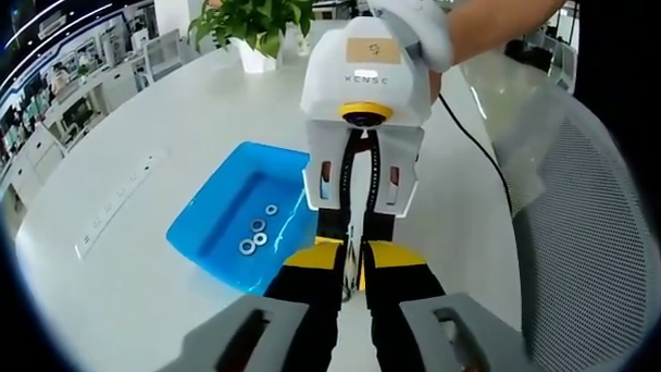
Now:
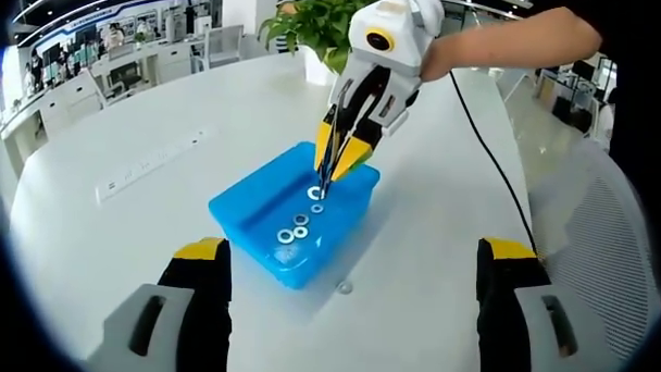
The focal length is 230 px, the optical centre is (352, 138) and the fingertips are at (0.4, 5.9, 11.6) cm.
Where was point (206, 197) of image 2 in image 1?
[164, 228]
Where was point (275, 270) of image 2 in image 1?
[244, 288]
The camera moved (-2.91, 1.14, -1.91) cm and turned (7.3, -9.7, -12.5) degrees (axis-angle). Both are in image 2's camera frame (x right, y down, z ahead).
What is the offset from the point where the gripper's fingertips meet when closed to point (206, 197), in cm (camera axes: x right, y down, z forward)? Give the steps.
In image 1: (164, 228)
Lens distortion: too large to triangulate
Depth ≈ 26.4 cm
Right of the camera ≈ -20.3 cm
Down from the camera ≈ 8.1 cm
Offset = (right, down, depth) - fingertips = (-20.3, 8.1, 26.4) - (0.4, 5.9, 11.6) = (-20.7, 2.2, 14.8) cm
Between the fingers? no
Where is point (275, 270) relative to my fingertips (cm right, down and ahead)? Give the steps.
In image 1: (244, 288)
Lens distortion: too large to triangulate
Depth ≈ 15.4 cm
Right of the camera ≈ -6.1 cm
Down from the camera ≈ 10.5 cm
Offset = (right, down, depth) - fingertips = (-6.1, 10.5, 15.4) - (0.4, 5.9, 11.6) = (-6.5, 4.6, 3.8) cm
Between the fingers? no
